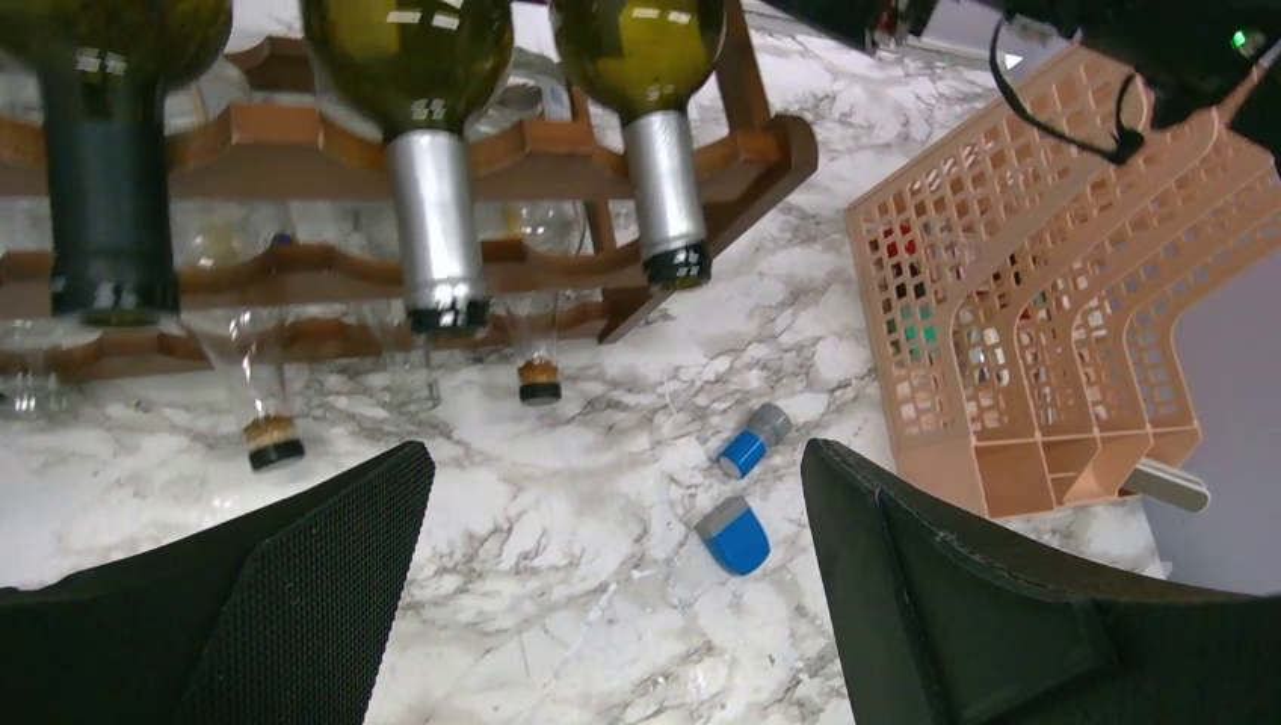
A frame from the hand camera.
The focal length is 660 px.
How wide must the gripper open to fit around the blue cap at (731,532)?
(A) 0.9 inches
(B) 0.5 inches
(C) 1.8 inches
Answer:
C
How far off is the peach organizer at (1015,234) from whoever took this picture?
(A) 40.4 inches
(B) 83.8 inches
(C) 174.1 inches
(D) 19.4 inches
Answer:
D
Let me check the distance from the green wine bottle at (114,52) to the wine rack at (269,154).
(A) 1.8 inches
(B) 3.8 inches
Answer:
A
